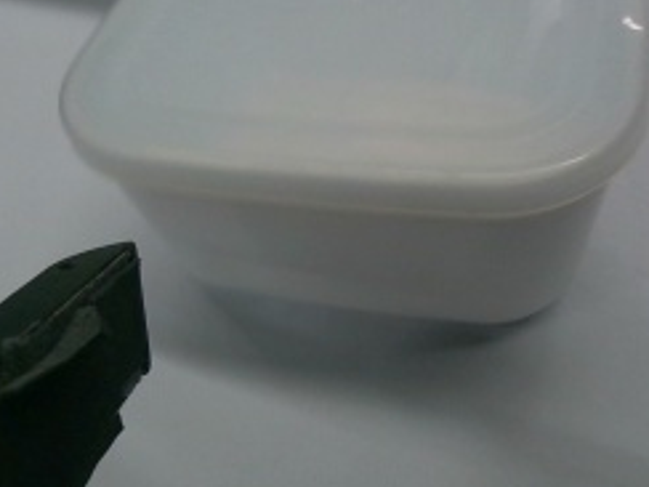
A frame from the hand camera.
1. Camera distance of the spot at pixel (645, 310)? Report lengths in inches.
About 5.8 inches from the camera.
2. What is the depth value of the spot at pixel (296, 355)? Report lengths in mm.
Depth: 160 millimeters.
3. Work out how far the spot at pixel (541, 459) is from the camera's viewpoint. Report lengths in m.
The spot at pixel (541, 459) sits about 0.132 meters away.
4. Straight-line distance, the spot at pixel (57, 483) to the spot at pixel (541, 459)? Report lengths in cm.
Close to 10.5 centimeters.
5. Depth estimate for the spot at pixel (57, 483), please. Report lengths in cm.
Roughly 6.9 centimeters from the viewpoint.
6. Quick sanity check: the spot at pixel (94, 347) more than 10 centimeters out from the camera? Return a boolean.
false
